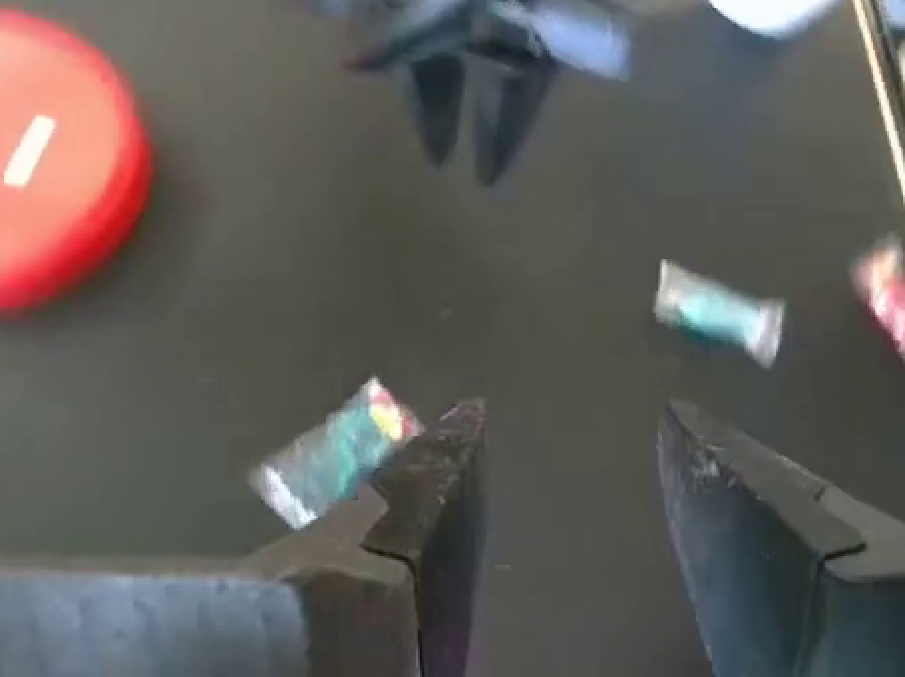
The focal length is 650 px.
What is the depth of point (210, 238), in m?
0.329
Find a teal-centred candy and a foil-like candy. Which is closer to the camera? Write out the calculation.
Teal-centred candy: at (720, 316), depth: about 38.6 cm
Foil-like candy: at (336, 448), depth: about 30.7 cm
Compare the depths: 30.7 < 38.6
Answer: foil-like candy
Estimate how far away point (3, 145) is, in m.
0.292
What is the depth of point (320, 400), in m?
0.314
